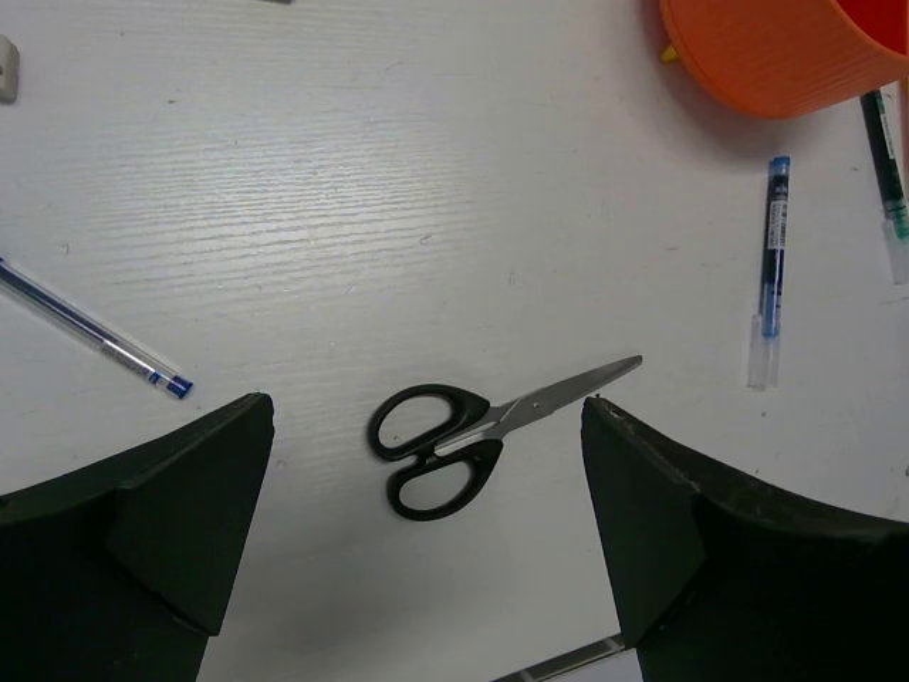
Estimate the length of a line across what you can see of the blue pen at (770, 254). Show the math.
True size: about 14.3 cm
Opposite edges: (762, 390), (776, 157)
Size in pixels = sqrt((776 - 762)^2 + (390 - 157)^2) = 233 px
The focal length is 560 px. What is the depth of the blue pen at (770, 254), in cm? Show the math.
Depth = focal length * true size / size in pixels = 560 * 14.3 / 233 = 34.4 cm
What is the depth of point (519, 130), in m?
0.29
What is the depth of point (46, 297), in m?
0.22
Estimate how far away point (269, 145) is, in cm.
24.7
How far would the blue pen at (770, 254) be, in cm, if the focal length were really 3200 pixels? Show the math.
Depth = focal length * true size / size in pixels = 3200 * 14.3 / 233 = 196.4 cm
